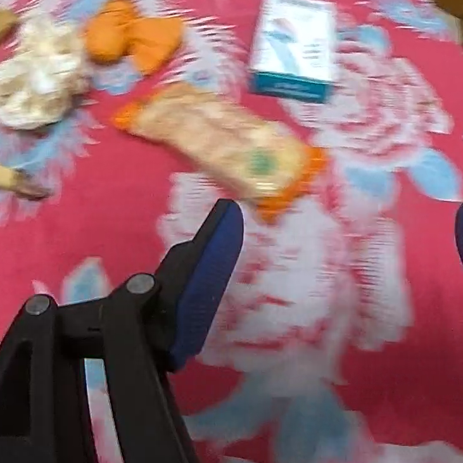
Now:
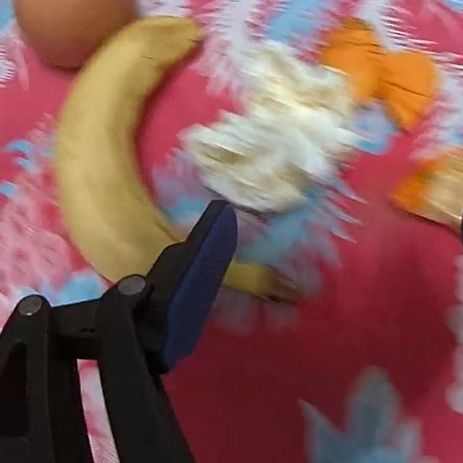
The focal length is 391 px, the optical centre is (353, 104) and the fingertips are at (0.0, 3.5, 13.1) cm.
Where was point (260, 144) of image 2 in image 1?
[15, 78]
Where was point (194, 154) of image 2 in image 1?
out of view
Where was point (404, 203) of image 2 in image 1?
[123, 123]
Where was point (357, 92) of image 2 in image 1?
[109, 48]
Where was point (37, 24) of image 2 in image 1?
out of view
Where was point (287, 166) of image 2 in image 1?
[31, 92]
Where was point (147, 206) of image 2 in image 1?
out of view
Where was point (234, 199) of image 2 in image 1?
[5, 122]
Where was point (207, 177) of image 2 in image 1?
out of view
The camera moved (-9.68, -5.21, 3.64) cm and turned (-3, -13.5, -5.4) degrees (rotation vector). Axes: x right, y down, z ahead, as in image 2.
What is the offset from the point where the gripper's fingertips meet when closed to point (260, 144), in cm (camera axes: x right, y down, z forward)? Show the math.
Match in image 1: (15, 78)
Lens distortion: too large to triangulate
Depth ≈ 14.1 cm
Right of the camera = (x - centre x) × depth / focal length = (260 - 353) × 14.1 / 391 = -3.4 cm
Down from the camera = (y - centre y) × depth / focal length = (144 - 104) × 14.1 / 391 = 1.4 cm
From the fingertips = (right, down, depth) - fingertips = (-3.4, 1.4, 14.1) - (0.0, 3.5, 13.1) = (-3.4, -2.1, 1.0) cm
If I closed now, would that point be between the fingertips? no
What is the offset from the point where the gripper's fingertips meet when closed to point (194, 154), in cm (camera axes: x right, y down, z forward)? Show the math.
Match in image 1: out of view, so can't triangulate
Depth ≈ 13.7 cm
Right of the camera ≈ -6.0 cm
Down from the camera ≈ 1.9 cm
From the fingertips = (right, down, depth) - fingertips = (-6.0, 1.9, 13.7) - (0.0, 3.5, 13.1) = (-6.0, -1.6, 0.6) cm
If I closed now, would that point be between the fingertips? no
